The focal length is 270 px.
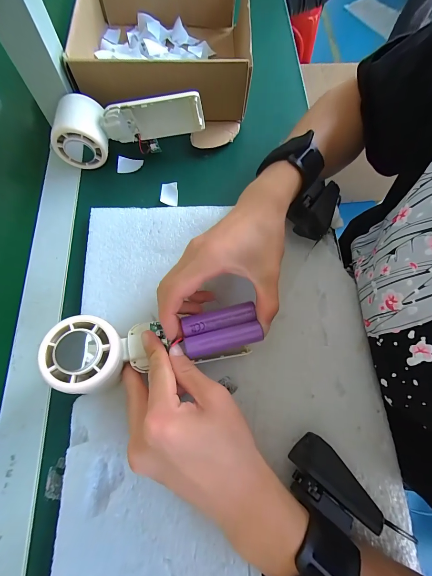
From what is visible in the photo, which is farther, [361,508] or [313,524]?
[361,508]

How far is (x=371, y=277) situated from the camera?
0.814 feet

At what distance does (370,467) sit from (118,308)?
26.7cm

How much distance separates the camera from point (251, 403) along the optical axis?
0.244 m

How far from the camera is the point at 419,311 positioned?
211 millimetres

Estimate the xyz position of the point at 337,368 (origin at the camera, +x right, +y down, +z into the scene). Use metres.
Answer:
(0.115, 0.076, 0.255)

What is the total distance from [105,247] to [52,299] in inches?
2.97

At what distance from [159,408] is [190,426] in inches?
0.87

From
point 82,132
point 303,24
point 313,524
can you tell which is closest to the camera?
point 313,524

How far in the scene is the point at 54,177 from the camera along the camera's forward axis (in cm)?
31.3

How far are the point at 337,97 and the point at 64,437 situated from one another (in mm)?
428

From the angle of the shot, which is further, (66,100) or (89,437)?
(66,100)

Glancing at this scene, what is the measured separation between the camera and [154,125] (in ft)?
0.999

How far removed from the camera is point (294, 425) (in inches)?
9.42

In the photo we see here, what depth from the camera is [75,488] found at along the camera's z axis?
216mm

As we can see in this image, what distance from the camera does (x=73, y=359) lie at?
0.195 meters

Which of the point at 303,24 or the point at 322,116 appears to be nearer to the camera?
the point at 322,116

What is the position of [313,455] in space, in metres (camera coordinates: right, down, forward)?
(0.075, 0.128, 0.206)

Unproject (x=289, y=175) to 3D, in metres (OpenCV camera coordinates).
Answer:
(0.066, -0.101, 0.241)

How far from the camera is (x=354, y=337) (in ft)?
0.865

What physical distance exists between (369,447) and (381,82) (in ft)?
1.080

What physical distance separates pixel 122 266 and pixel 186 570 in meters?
0.257

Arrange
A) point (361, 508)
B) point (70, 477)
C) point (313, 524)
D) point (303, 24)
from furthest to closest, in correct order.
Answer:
point (303, 24), point (70, 477), point (361, 508), point (313, 524)
